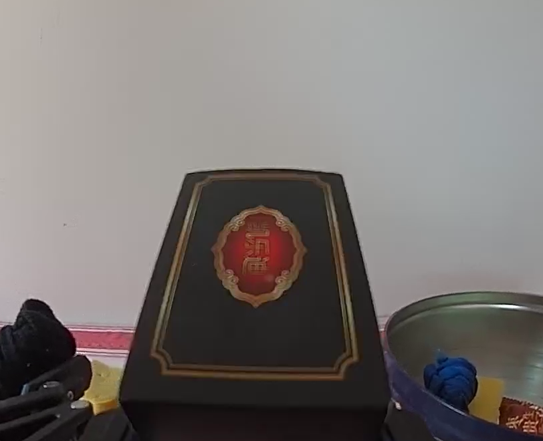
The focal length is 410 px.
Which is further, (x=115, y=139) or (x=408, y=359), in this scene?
(x=115, y=139)

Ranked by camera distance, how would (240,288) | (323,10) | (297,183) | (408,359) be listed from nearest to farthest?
(240,288) → (297,183) → (408,359) → (323,10)

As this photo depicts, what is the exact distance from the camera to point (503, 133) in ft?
1.631

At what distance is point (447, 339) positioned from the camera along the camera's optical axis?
1.215ft

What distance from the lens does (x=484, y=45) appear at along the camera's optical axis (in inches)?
18.92

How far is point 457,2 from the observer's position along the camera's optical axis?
0.472 metres

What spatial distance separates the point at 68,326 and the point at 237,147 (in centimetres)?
32.3

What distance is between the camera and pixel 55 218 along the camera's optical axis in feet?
1.649

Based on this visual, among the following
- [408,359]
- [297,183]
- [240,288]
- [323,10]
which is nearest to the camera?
[240,288]

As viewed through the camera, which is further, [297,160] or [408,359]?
[297,160]

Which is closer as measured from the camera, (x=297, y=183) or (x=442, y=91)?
(x=297, y=183)

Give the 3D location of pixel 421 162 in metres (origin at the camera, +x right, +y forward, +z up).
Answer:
(0.192, 0.500, 0.078)

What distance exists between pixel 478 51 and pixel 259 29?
0.975 ft

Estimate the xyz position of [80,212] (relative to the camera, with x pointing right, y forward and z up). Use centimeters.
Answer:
(-25.1, 50.2, 1.6)

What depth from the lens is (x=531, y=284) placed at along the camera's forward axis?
0.525 m

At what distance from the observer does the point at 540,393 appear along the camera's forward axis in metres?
0.281

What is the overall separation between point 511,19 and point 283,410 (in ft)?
2.068

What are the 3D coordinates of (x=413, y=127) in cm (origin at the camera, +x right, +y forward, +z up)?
(18.1, 49.5, 12.1)

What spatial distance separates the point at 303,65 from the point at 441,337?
348 mm

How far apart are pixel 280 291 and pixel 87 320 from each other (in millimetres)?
509

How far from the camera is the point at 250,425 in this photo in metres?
0.080

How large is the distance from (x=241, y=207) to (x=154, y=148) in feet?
1.334

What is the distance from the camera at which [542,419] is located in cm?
20.4
